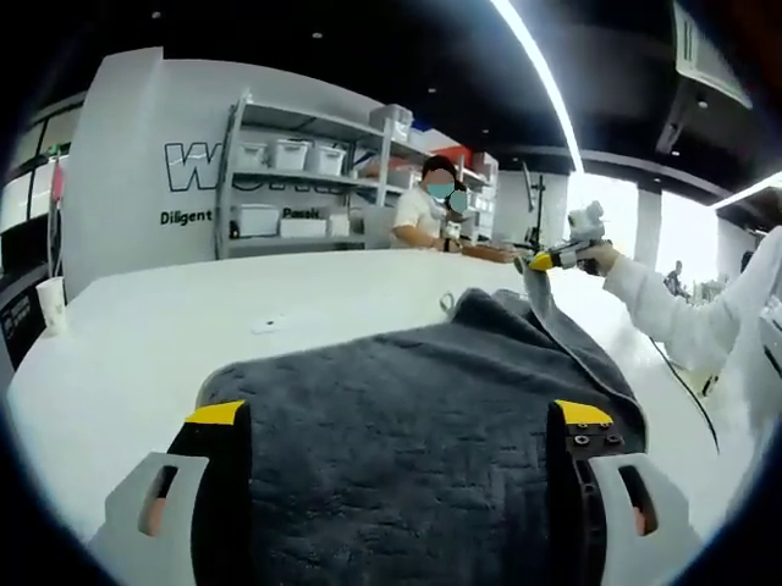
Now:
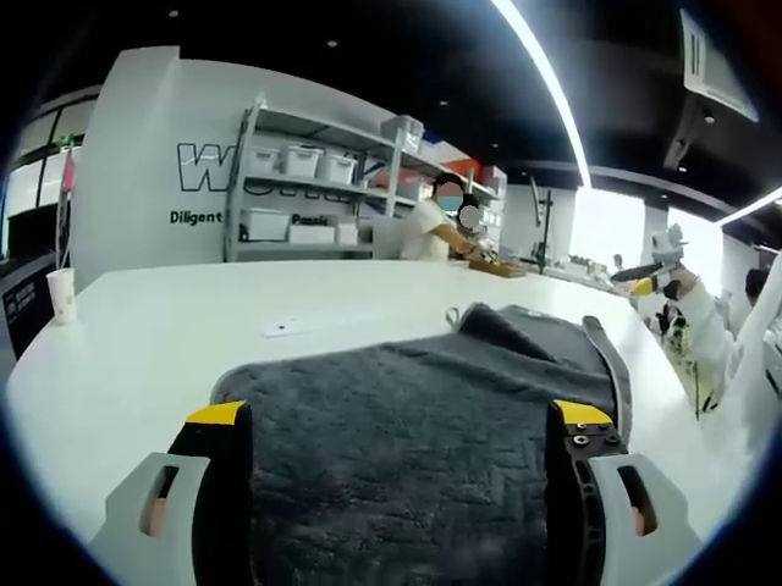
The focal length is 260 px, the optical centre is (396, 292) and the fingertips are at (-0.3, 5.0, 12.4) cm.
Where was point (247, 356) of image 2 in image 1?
[236, 354]
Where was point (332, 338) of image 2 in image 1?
[323, 332]
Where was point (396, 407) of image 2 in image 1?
[389, 403]
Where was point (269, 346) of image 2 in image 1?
[258, 342]
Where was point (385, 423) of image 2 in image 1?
[377, 421]
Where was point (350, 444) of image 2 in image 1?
[340, 446]
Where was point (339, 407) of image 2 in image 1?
[329, 405]
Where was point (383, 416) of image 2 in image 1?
[375, 414]
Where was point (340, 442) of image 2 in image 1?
[330, 444]
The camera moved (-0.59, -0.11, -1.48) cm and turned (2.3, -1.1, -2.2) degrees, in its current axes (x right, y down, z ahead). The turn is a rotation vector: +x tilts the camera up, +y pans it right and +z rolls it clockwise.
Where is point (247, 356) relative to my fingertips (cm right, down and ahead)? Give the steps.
Same point in image 1: (236, 354)
Lens distortion: too large to triangulate
Depth by eye ≈ 25.2 cm
Right of the camera ≈ -16.8 cm
Down from the camera ≈ 7.2 cm
Offset = (right, down, depth) - fingertips = (-16.8, 7.2, 25.2) - (-0.3, 5.0, 12.4) = (-16.5, 2.2, 12.8) cm
Is that point where the fingertips would close? no
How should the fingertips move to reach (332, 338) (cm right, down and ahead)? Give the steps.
Same point in image 1: (323, 332)
Lens distortion: small
With the camera's turn undone = (323, 332) rotated by (-2.3, 1.1, 2.2) degrees = (326, 340)
Parallax in x = 326 - 332 = -6 px, too small to triangulate
Depth by eye ≈ 33.9 cm
Right of the camera ≈ -8.5 cm
Down from the camera ≈ 6.2 cm
Offset = (right, down, depth) - fingertips = (-8.5, 6.2, 33.9) - (-0.3, 5.0, 12.4) = (-8.2, 1.2, 21.5) cm
Is that point where the fingertips would close? no
